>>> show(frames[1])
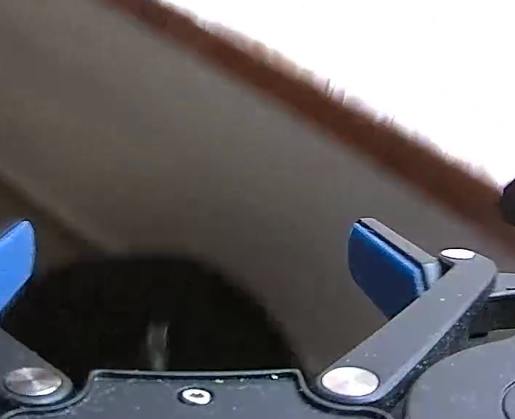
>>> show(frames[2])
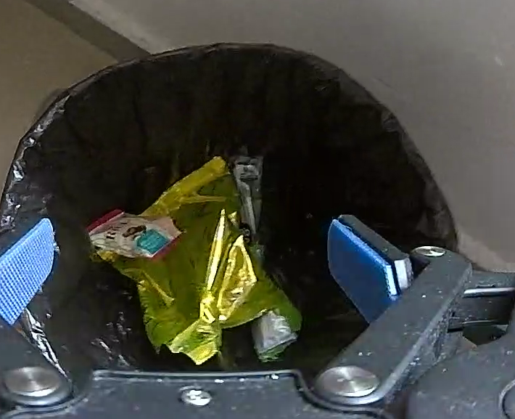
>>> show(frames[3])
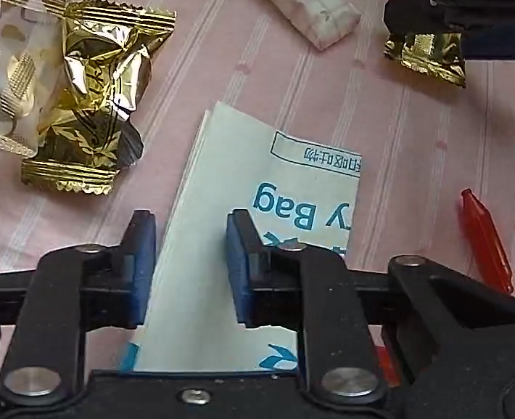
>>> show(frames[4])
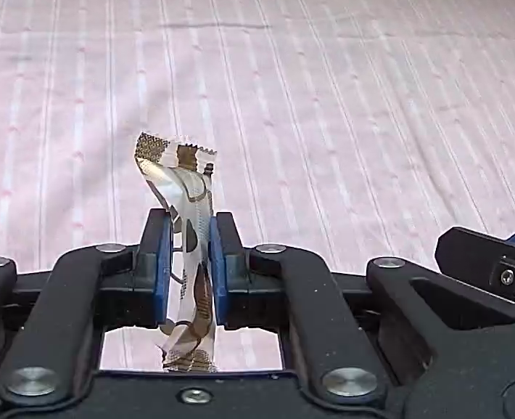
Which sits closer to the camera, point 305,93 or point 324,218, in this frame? point 324,218
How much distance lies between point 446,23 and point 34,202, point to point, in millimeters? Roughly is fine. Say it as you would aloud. four hundred forty-three millimetres
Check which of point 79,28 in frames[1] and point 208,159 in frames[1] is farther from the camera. point 208,159 in frames[1]
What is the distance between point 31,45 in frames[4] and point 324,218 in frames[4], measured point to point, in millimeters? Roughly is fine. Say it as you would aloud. two hundred forty-five millimetres
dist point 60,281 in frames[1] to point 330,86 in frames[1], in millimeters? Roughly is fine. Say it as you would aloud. three hundred twenty-four millimetres
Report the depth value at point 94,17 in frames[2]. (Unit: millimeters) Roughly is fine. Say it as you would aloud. six hundred fifty-seven millimetres
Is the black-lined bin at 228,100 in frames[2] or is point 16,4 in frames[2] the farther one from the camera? point 16,4 in frames[2]
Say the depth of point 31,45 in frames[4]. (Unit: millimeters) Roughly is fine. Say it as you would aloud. three hundred sixty-four millimetres
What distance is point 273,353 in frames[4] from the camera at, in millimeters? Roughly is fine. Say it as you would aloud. two hundred ninety-eight millimetres
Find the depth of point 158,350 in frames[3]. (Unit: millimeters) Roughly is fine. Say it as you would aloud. one hundred sixty-two millimetres
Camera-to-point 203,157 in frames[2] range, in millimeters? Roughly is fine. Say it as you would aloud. four hundred sixty-four millimetres
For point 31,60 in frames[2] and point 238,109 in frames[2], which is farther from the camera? point 31,60 in frames[2]
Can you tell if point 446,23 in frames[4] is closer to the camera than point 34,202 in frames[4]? nope
